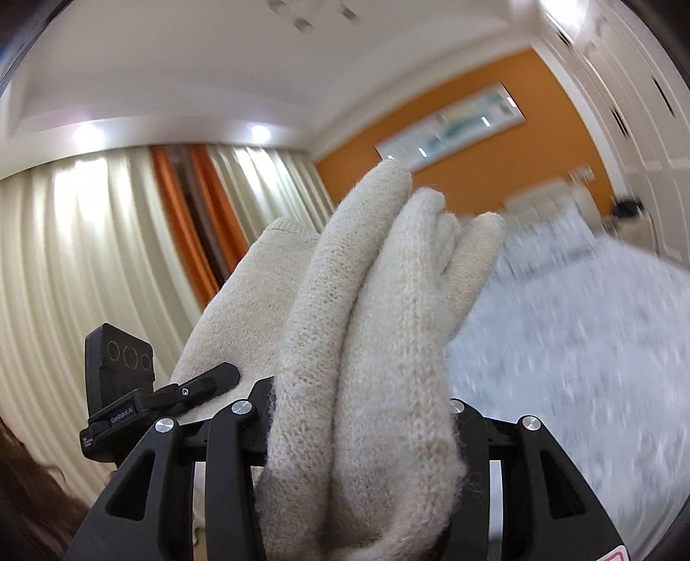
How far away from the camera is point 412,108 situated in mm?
2022

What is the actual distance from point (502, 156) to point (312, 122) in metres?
1.91

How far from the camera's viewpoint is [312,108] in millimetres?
2215

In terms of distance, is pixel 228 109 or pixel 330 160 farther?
pixel 330 160

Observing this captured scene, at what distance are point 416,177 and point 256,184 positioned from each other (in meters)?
1.45

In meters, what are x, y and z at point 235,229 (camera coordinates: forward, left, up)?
(1.781, 0.804, 0.442)

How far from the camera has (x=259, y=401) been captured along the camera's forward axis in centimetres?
8.6

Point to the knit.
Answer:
[255,297]

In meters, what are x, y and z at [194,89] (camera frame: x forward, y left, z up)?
(1.244, 1.070, 1.420)

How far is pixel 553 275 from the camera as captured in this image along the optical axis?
121.0 cm

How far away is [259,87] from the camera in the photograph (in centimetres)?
162.5

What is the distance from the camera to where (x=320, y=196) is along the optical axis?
267.1 cm

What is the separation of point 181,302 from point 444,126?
251.0 cm

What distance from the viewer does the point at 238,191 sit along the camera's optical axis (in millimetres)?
1938

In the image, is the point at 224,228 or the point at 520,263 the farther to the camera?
the point at 224,228

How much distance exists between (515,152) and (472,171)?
457 millimetres

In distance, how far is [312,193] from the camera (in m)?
2.59

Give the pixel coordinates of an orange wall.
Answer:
[495, 143]

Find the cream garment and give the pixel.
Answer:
(380,345)

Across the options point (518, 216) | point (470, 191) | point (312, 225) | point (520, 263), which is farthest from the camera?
point (312, 225)
